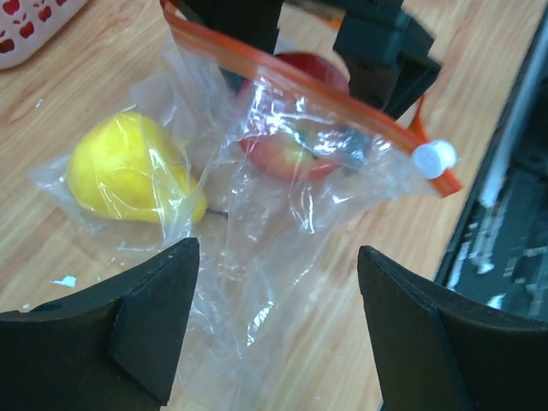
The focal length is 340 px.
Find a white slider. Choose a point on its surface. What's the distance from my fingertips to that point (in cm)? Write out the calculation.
Where the fingertips would meet: at (277, 250), depth ≈ 14.9 cm
White slider: at (432, 157), depth ≈ 13.9 cm
Forward = object depth - fingertip depth = 13.9 - 14.9 = -1.0 cm
Right of the fingertips ≈ 6.5 cm
Down from the fingertips ≈ -4.0 cm
Distance = √(forward² + right² + down²) = √((-1.0)² + 6.5² + (-4.0)²) = 7.7 cm
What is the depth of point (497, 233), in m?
0.275
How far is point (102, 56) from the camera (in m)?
0.307
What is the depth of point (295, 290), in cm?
24.3
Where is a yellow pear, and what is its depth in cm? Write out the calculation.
Pixel: (126, 170)
Edge pixels: (98, 125), (154, 222)
Size in pixels = √((154 - 98)² + (222 - 125)²) = 112 px
True size ≈ 6.9 cm
Distance from the camera = focal length · true size / size in pixels = 340 · 6.9 / 112 = 20.9 cm
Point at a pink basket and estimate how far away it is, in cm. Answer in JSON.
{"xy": [29, 21], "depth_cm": 27.2}
